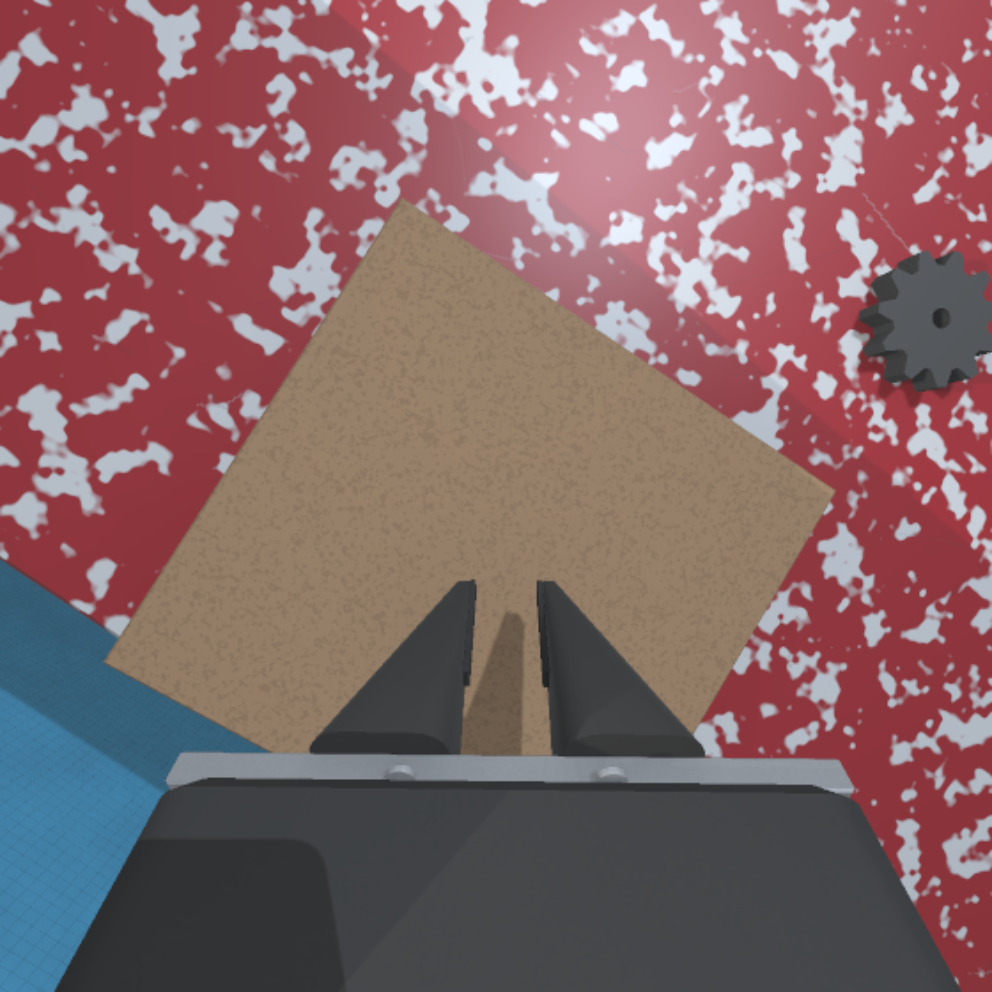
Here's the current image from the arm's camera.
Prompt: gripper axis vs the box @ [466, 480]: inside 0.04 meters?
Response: Yes

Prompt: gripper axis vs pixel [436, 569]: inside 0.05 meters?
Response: Yes

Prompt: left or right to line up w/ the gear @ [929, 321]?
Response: Right

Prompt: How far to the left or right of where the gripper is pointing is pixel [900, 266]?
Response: 14.2 centimeters to the right

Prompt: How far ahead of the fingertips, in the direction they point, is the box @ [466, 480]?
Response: 2.7 centimeters

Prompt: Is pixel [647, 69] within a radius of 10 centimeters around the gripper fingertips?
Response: No

